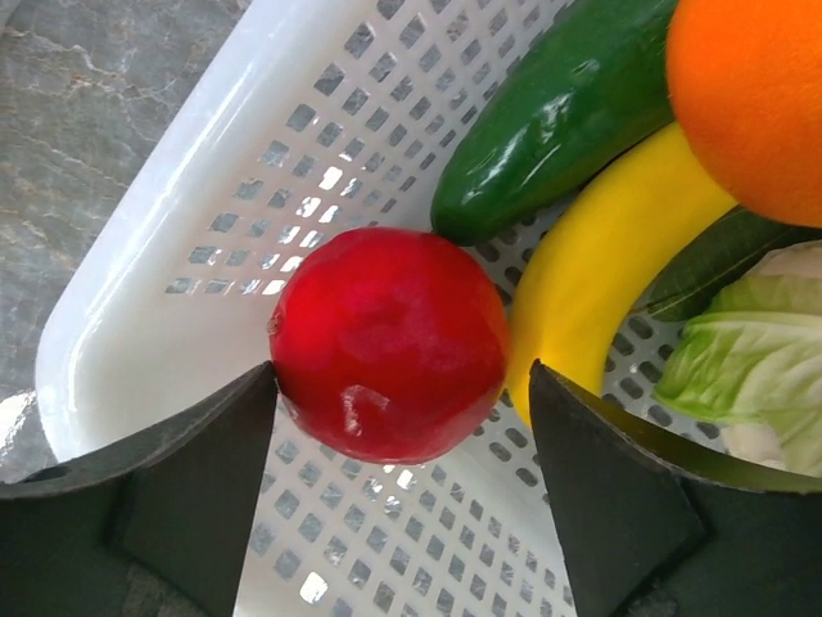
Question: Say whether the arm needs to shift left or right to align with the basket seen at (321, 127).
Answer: Left.

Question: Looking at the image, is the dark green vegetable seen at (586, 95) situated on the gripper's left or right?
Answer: Right.

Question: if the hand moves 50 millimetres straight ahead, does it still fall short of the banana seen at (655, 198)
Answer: No.

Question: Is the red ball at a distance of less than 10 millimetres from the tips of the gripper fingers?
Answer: No.

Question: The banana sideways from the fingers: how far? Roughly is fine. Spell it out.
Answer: Seventy-five millimetres right.

